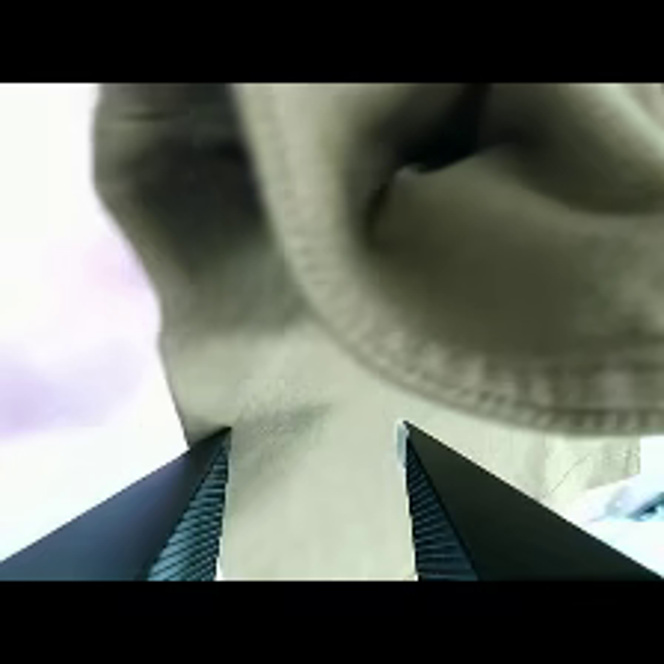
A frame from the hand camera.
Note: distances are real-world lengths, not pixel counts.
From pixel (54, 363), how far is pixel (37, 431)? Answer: 1.8 centimetres
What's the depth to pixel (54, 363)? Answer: 14.7 centimetres
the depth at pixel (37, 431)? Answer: 15.4 centimetres
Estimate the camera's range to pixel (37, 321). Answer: 14.0 centimetres
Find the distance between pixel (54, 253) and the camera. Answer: 13.4 centimetres
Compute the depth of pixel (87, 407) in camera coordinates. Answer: 15.6 centimetres
